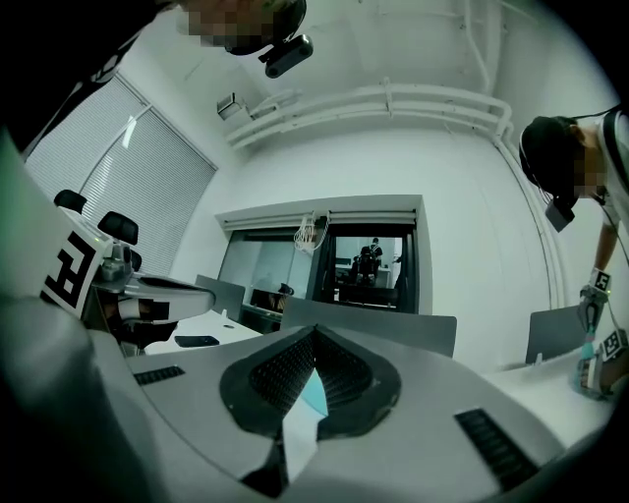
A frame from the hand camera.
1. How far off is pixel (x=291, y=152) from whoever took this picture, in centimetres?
It's about 157.0 centimetres away.
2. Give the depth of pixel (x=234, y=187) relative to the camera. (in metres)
It's roughly 1.737 metres from the lens.
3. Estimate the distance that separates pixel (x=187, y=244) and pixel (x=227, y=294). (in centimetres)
96.7 centimetres or so.
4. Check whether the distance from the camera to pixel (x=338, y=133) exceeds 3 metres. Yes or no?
no
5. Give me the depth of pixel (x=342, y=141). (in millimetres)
About 1346 millimetres from the camera.
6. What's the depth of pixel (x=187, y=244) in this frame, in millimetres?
It's roughly 1357 millimetres from the lens.
